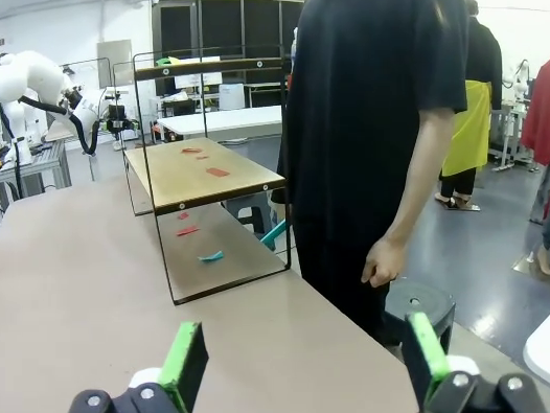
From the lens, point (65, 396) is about 370 millimeters away.
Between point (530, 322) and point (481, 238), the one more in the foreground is point (530, 322).
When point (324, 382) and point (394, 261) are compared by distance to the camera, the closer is point (324, 382).
